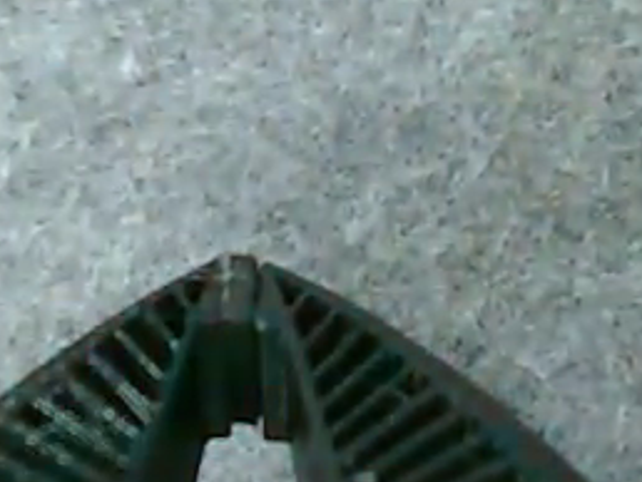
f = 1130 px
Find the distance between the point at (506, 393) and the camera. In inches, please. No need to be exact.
~6 in
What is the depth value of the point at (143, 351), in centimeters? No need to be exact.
~12 cm
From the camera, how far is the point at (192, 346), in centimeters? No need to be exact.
~12 cm
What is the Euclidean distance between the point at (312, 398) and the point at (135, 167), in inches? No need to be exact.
~2 in
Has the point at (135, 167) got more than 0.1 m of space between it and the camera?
yes
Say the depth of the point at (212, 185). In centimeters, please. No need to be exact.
~14 cm
